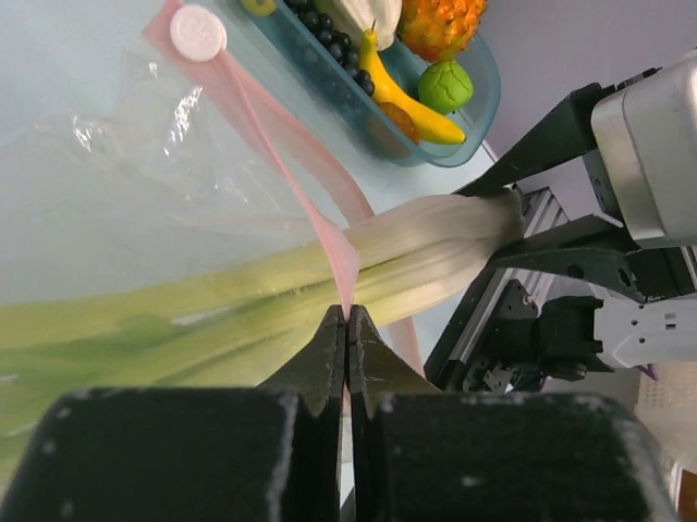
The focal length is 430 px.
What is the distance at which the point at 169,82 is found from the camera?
0.383 metres

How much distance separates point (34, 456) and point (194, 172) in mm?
376

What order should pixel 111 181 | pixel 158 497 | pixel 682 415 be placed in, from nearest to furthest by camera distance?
pixel 158 497 → pixel 111 181 → pixel 682 415

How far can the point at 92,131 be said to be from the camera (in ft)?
1.124

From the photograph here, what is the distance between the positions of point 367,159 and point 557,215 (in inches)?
15.97

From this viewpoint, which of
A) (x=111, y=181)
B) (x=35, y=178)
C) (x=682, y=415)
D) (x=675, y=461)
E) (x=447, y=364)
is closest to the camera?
(x=35, y=178)

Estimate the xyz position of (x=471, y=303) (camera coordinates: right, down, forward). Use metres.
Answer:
(0.162, 0.054, 0.581)

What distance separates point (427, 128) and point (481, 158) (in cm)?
18.4

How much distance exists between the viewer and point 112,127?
35.2cm

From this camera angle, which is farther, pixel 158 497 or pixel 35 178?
pixel 35 178

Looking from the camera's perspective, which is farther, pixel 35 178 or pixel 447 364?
pixel 447 364

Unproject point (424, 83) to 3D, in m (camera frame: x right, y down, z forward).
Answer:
(0.093, -0.234, 0.545)

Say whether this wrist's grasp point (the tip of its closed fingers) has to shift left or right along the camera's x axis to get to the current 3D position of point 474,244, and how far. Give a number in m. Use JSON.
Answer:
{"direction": "right", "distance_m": 0.068}

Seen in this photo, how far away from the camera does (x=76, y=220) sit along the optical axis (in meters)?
0.322

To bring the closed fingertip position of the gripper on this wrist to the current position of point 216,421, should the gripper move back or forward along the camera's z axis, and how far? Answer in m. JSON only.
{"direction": "back", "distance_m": 0.116}

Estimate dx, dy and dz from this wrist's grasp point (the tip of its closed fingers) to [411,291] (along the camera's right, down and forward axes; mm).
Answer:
(31, -4, 64)

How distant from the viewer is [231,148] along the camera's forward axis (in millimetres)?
405

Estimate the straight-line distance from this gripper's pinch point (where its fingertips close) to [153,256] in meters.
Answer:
0.246

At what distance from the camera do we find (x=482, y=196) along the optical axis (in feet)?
0.762

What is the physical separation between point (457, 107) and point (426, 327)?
0.285m

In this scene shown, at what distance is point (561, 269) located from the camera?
0.205 m

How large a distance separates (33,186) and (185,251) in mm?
116

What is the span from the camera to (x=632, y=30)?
0.527 m

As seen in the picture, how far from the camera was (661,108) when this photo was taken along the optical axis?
137 mm

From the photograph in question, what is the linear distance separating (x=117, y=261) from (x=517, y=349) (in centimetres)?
44.8

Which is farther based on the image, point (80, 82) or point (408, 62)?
point (408, 62)

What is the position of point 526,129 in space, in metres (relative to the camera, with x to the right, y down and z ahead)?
(0.280, -0.217, 0.680)
